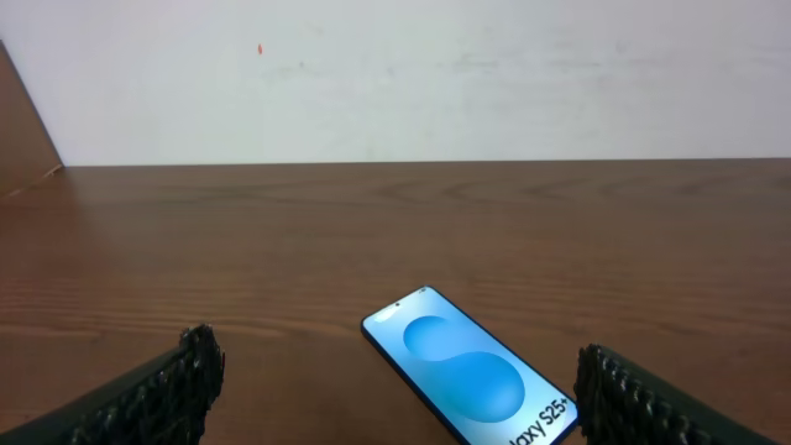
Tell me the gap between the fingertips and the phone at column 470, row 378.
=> 201 mm
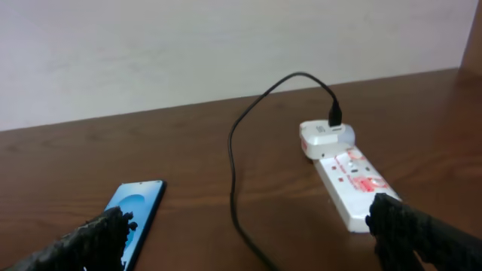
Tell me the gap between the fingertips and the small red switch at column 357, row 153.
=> 292 mm
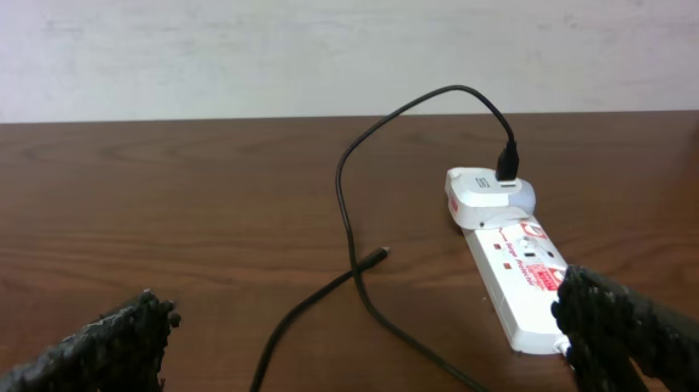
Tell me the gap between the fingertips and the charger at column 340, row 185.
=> 349 mm
